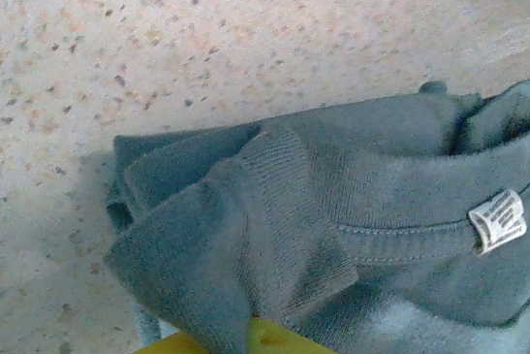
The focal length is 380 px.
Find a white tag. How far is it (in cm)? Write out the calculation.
Location: (498, 221)
Edges: (487, 201), (507, 242)
Span in the image = √((507 - 487)² + (242 - 201)²) = 46 px
True span ≈ 1.6 cm
Depth = focal length · true span / span in the image = 380 · 1.6 / 46 = 13.2 cm
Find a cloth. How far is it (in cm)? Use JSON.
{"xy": [213, 272], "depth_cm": 7.6}
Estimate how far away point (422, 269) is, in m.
0.117
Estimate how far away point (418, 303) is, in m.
0.116
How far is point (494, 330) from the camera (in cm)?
12.3
